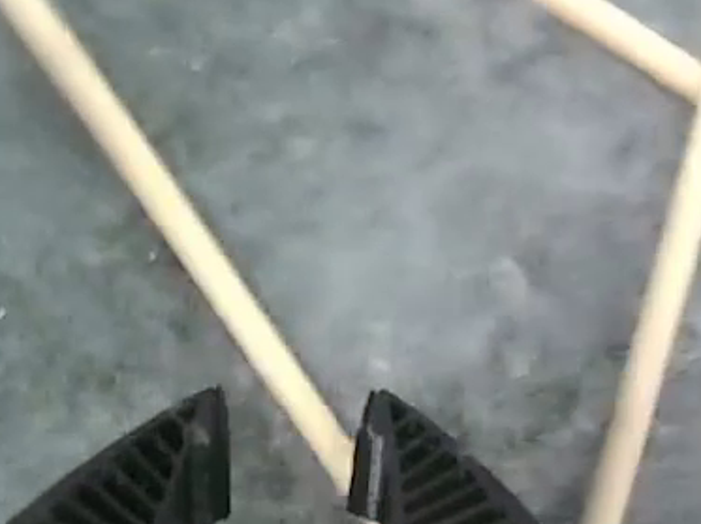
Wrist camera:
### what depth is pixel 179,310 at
14.5 centimetres

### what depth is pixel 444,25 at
15.3 centimetres

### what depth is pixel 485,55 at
15.6 centimetres

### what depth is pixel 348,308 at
15.3 centimetres

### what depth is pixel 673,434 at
16.9 centimetres

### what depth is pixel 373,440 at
12.4 centimetres

